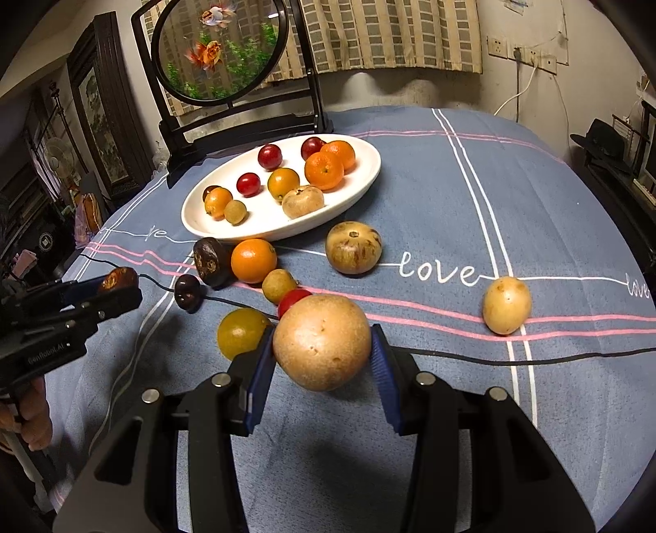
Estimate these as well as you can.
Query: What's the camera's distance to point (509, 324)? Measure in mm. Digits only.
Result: 125
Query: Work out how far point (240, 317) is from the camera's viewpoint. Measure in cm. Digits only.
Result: 15.3
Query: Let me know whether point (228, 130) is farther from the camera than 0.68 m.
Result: no
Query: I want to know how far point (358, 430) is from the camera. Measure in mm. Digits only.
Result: 121
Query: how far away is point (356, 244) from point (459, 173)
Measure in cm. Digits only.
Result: 18.4
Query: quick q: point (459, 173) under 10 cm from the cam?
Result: no
